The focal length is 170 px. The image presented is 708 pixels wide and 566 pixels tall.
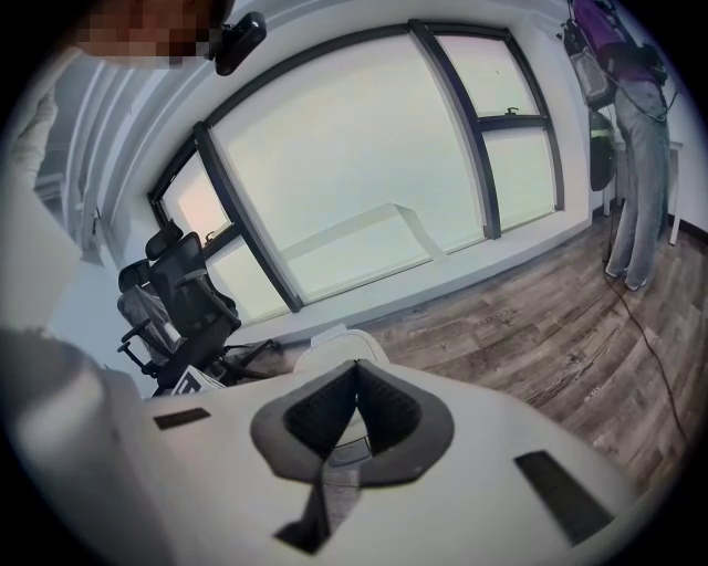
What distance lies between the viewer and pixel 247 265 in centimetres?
124.6

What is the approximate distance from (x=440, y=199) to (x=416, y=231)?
282 mm

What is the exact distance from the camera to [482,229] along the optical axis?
1.078 m

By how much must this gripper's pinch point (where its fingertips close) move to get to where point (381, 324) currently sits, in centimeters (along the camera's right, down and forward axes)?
(15.3, 21.9, 85.1)

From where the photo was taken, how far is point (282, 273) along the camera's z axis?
4.153 ft

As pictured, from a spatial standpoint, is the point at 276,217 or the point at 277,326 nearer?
the point at 276,217

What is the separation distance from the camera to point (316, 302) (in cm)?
134.3

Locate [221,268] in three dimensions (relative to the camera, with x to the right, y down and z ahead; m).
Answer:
(-1.213, -0.094, 1.263)

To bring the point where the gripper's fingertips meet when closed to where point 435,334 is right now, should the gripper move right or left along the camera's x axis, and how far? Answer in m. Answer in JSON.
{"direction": "right", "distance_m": 0.385}

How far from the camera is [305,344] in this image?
1070mm

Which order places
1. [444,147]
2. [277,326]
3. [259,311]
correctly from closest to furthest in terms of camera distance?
[444,147] < [277,326] < [259,311]

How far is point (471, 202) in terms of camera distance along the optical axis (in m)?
1.002

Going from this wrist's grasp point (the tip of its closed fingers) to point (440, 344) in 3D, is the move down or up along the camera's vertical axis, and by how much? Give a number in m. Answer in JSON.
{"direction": "down", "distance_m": 0.245}

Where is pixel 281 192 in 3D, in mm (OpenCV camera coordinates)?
(-517, -592, 1021)

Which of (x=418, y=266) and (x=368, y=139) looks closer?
(x=368, y=139)

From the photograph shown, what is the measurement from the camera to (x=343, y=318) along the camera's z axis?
1.030m

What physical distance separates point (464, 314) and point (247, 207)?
1.559 m

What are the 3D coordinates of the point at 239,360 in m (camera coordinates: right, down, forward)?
(-0.766, 0.542, 0.896)

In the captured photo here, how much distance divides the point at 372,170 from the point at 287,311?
129.9 centimetres

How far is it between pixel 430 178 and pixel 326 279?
3.440 feet

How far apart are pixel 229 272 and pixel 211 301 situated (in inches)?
29.22

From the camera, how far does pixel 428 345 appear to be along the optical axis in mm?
701

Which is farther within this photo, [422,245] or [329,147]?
[422,245]

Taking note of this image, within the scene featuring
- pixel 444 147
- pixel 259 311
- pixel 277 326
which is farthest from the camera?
pixel 259 311

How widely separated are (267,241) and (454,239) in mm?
1415

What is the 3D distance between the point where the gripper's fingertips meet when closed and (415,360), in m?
0.690

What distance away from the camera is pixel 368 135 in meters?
0.851
